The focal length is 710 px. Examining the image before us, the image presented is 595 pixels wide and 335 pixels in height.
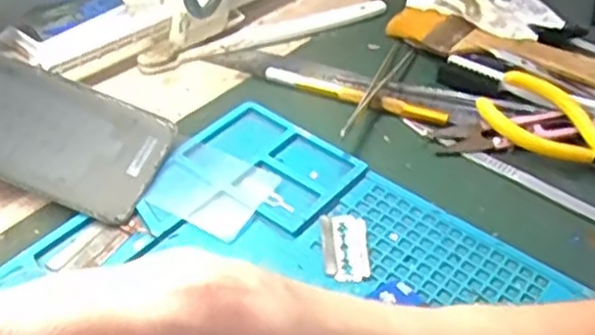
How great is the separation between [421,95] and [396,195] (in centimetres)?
9.7

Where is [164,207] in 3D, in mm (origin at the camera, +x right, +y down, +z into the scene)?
(-68, 20, 362)

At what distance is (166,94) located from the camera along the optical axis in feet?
1.489

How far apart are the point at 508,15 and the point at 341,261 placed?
0.249 metres

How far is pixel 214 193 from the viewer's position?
0.373 metres

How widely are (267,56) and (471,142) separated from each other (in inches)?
5.86

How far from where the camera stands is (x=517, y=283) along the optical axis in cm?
34.8

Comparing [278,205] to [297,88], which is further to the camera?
[297,88]

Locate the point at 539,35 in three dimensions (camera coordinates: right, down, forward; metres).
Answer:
(0.161, -0.087, 0.494)

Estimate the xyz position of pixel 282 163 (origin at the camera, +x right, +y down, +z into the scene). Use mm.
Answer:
(-8, -2, 397)

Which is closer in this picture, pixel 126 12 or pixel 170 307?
pixel 170 307

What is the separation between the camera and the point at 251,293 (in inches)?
6.41

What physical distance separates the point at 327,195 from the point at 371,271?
54 mm

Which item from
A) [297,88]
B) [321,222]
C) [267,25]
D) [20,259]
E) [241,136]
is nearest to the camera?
[20,259]

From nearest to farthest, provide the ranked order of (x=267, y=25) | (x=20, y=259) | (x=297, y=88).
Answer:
(x=20, y=259) < (x=297, y=88) < (x=267, y=25)

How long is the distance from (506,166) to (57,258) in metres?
0.249

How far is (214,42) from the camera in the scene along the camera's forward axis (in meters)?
0.479

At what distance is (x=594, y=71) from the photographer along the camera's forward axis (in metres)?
0.450

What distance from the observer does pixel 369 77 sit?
0.466 metres

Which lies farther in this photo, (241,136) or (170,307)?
(241,136)

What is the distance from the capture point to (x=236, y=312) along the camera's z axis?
0.155m

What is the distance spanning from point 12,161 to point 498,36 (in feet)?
1.027

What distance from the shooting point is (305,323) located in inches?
6.37
